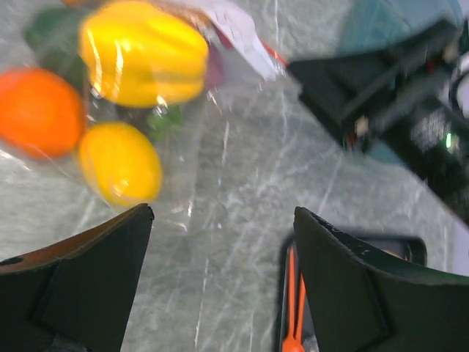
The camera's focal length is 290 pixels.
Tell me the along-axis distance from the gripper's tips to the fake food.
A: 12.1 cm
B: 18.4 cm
A
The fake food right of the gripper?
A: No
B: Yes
A
